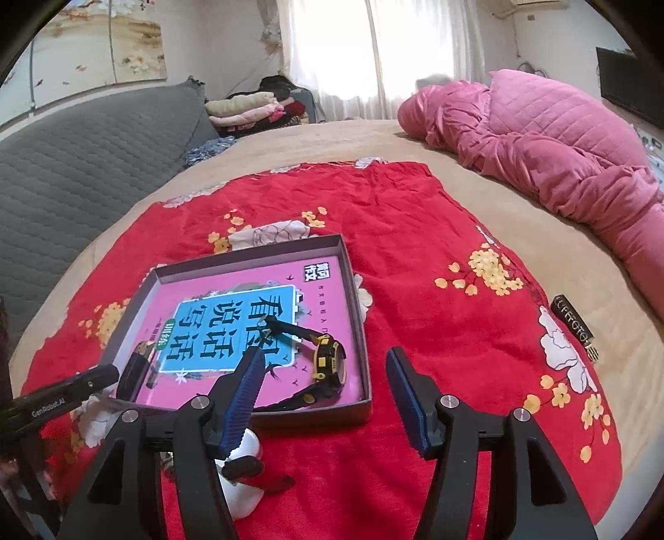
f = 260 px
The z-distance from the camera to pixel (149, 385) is 217 mm.
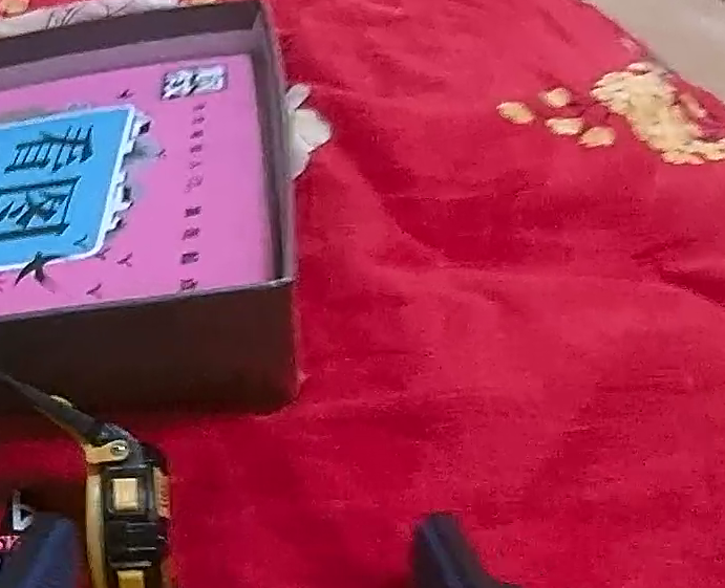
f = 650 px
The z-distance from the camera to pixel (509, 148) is 259 mm.
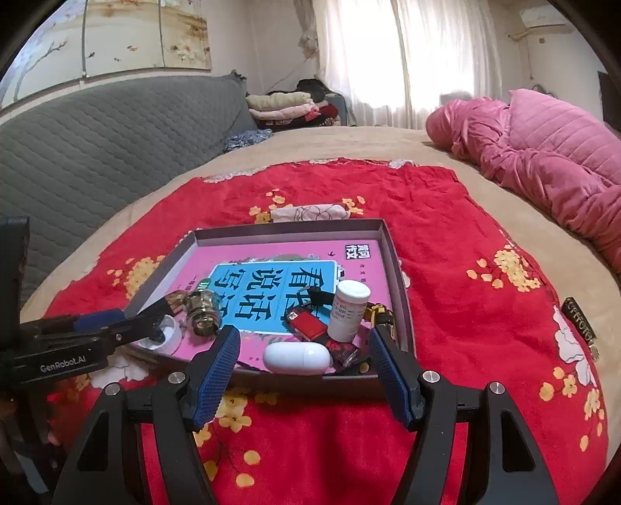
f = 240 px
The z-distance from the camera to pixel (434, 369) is 166 mm.
